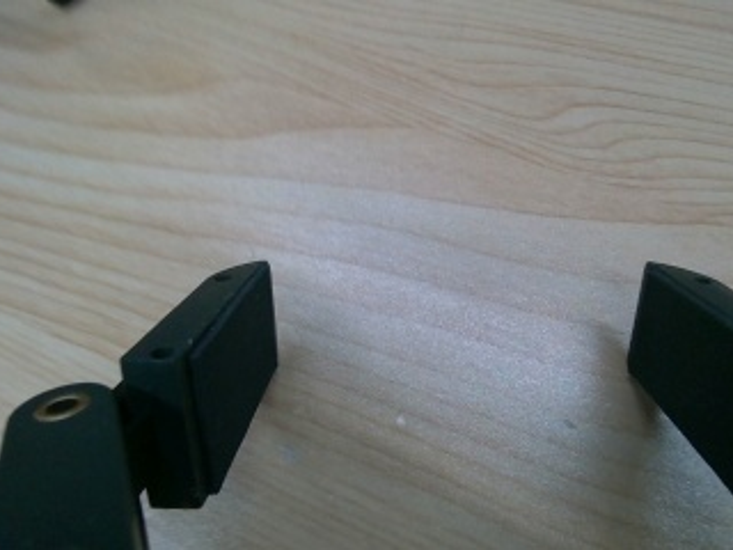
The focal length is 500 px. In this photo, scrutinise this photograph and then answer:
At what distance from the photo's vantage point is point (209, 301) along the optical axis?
0.260ft

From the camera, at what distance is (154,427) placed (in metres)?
0.067

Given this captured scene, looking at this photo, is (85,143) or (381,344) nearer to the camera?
(381,344)

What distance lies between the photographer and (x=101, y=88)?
0.507 ft

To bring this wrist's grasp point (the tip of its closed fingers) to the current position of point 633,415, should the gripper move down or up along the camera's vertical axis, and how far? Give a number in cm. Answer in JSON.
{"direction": "down", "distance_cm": 2.2}

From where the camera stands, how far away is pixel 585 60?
0.468ft

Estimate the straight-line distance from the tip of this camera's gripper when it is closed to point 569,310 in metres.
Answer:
0.027

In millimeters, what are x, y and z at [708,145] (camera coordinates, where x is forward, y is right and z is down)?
(124, 91, -35)

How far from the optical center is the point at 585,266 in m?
0.112

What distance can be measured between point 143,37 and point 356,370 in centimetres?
13.1

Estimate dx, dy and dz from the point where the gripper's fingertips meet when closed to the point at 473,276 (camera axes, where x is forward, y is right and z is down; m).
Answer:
(0.003, 0.006, -0.006)

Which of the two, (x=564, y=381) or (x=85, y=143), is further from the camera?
(x=85, y=143)

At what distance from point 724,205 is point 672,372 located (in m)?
0.065

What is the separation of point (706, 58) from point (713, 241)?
0.217ft

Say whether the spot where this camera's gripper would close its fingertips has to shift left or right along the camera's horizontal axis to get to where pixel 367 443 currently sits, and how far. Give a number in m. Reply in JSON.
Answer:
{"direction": "left", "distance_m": 0.019}

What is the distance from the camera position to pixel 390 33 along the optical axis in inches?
6.11

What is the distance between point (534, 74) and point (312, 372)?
106mm

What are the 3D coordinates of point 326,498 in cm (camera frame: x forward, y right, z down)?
(9.6, -0.7, 4.3)

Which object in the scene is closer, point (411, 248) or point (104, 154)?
point (411, 248)

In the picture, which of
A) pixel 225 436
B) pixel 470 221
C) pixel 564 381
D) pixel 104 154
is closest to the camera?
pixel 225 436

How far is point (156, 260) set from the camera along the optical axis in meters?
0.124

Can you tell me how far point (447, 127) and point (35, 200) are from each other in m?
0.110

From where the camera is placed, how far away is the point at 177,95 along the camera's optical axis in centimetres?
15.0

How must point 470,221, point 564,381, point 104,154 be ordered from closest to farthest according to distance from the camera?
1. point 564,381
2. point 470,221
3. point 104,154

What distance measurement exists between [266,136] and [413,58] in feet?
0.166

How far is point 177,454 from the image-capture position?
6.8 cm

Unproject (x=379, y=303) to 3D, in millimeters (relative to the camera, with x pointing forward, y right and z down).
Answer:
(113, 3, 6)
